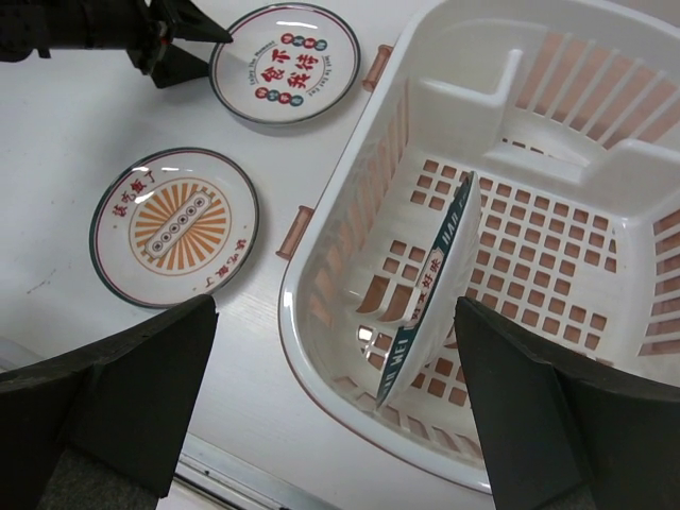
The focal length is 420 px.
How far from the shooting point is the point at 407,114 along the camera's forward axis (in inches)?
16.65

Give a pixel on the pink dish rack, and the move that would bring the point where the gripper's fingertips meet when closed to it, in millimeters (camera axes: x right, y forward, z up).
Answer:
[551,43], offset (201, 248, 220)

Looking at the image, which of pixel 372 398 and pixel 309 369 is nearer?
pixel 309 369

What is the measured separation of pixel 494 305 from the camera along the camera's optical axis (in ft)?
1.42

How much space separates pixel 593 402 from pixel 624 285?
0.44 m

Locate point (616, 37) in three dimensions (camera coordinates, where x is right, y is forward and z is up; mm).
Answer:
(238, 367, 191)

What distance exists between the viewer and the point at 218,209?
0.49m

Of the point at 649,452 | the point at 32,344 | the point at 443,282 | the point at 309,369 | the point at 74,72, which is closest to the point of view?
the point at 649,452

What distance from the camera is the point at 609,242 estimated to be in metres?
0.45

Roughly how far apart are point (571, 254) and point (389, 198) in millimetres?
204

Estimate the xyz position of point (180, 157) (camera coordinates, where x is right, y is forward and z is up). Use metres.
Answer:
(-0.206, 0.504, 0.115)

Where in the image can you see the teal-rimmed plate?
(430, 291)

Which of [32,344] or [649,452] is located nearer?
[649,452]

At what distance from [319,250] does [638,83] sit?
13.34 inches

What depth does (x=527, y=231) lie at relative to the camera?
0.46 m

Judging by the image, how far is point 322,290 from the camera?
1.140 ft

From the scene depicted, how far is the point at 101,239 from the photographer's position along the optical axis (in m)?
0.48

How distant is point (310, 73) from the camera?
54.9cm

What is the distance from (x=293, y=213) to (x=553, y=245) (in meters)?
0.29
